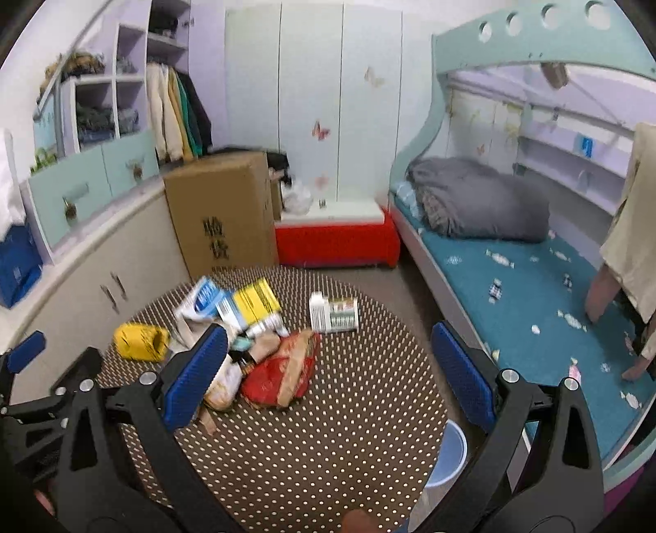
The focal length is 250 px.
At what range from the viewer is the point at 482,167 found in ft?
4.888

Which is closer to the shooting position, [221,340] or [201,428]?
[221,340]

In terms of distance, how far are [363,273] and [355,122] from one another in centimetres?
100.9

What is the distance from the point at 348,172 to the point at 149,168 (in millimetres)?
1254

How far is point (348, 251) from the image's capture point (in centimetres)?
159.3

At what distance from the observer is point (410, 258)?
5.824ft

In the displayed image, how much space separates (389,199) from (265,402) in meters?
1.694

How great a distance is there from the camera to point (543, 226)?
1130 mm

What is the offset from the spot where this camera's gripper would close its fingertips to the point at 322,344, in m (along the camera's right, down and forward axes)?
(-0.013, 0.105, 0.244)

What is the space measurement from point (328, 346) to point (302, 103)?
5.027 ft

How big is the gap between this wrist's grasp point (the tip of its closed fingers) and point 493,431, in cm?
9.6

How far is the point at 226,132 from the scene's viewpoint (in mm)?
1421

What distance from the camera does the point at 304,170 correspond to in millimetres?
1662

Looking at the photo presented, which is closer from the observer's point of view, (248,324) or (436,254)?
(248,324)

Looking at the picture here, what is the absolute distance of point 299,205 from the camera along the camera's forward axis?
1549 mm

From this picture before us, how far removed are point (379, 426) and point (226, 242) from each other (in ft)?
3.474

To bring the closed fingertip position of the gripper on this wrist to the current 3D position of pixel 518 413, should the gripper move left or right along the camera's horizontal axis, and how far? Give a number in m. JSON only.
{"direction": "right", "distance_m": 0.053}

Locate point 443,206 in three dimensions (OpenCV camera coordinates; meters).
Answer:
(0.574, -0.236, 1.178)

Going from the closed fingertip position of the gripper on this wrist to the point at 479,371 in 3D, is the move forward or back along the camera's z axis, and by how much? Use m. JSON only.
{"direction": "back", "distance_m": 0.060}

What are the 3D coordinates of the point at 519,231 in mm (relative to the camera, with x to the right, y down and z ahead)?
(1091, -121, 1153)

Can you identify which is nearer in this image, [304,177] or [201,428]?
[201,428]

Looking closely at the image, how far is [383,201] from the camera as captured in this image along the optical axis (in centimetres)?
180.9

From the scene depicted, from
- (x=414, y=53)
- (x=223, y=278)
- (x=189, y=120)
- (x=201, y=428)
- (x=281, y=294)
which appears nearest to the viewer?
(x=201, y=428)

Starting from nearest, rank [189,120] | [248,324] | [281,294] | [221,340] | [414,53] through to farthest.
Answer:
[221,340], [248,324], [281,294], [189,120], [414,53]

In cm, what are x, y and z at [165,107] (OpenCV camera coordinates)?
(-80.9, -71.2, 89.4)

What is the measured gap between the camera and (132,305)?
73.1 cm

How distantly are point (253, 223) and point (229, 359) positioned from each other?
2.869 ft
